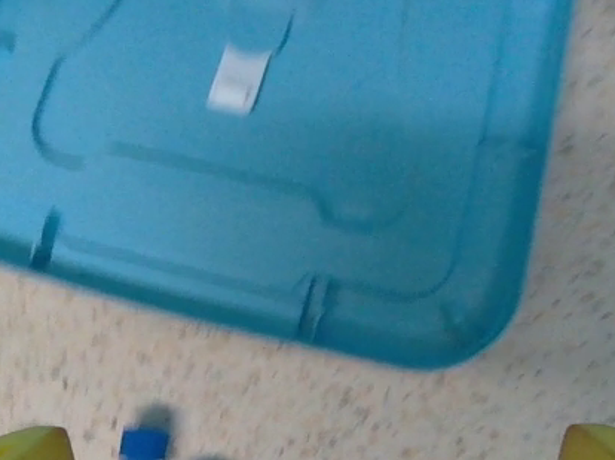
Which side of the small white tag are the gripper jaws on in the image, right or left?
right
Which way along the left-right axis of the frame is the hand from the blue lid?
right
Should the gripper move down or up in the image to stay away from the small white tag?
down
